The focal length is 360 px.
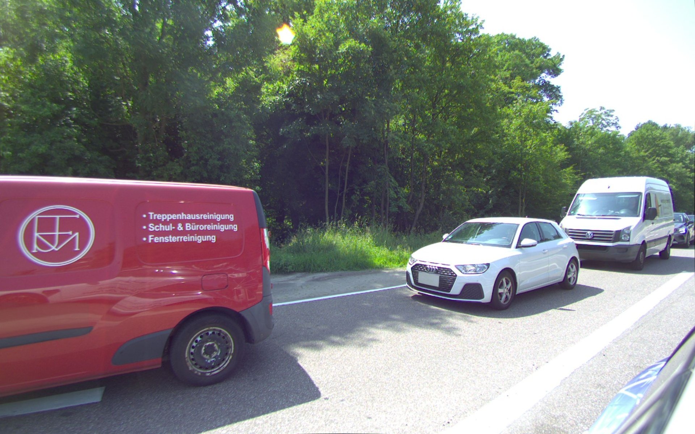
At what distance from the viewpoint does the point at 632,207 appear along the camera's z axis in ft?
35.2

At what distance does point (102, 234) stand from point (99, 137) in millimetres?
10080

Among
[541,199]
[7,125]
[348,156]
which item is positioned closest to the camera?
[7,125]

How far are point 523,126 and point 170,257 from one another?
3322 centimetres

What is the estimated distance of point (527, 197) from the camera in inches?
1444

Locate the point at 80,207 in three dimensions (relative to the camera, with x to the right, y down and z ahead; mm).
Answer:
(-2057, -39, 2822)

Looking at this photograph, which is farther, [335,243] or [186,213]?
[335,243]

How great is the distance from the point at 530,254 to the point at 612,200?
24.7ft

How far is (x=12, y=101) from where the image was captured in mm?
9650

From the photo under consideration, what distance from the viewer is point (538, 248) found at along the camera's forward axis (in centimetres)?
630

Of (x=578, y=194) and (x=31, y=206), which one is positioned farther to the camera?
(x=578, y=194)

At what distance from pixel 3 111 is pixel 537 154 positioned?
32.2 metres

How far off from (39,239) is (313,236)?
8717mm

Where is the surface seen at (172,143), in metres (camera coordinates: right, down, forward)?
(-6.54, -2.54, 13.76)

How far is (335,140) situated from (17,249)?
601 inches

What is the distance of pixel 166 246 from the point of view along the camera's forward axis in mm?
3020

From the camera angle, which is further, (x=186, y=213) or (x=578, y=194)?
(x=578, y=194)

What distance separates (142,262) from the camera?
9.48 feet

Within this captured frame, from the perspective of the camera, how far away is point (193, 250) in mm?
3124

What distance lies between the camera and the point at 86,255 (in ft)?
8.97

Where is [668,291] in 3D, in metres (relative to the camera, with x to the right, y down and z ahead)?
(6.10, 1.42, 6.74)

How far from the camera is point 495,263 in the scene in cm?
548

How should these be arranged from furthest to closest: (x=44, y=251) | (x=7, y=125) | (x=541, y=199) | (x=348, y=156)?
(x=541, y=199), (x=348, y=156), (x=7, y=125), (x=44, y=251)
